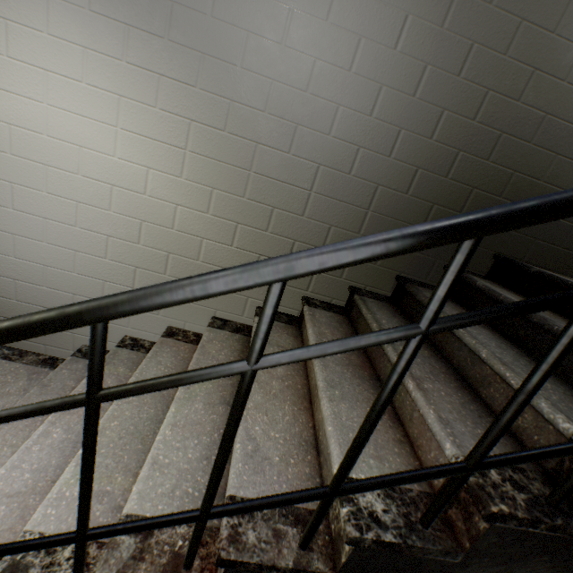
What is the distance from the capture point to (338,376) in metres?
1.32

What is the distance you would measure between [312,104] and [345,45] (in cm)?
33

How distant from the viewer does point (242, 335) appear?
2031 millimetres

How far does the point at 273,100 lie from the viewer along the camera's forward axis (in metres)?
1.65

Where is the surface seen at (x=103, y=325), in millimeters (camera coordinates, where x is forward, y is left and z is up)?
(535, 342, -73)

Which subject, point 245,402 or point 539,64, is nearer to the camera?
point 245,402

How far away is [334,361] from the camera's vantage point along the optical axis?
143 centimetres

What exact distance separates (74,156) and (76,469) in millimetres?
1683

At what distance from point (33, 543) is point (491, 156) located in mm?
2685

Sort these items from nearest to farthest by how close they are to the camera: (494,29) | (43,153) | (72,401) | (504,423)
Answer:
(72,401) < (504,423) < (494,29) < (43,153)

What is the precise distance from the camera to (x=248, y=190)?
1.83 m

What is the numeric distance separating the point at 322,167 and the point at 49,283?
6.70 feet

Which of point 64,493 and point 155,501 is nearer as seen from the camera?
point 155,501

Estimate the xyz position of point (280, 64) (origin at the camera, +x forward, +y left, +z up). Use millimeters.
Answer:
(1587, 32, 1227)

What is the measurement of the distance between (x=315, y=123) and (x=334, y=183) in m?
0.36

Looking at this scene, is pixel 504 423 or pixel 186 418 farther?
pixel 186 418

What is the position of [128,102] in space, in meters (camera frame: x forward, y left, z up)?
(1.63, 0.90, 1.05)

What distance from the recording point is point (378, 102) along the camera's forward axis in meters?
1.67

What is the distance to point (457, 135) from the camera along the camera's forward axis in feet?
5.72

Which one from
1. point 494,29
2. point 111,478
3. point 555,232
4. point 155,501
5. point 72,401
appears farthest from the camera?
point 555,232

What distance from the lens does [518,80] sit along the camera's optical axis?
1645 millimetres

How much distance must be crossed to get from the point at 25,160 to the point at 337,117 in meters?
1.89

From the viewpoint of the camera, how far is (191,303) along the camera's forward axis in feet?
6.93
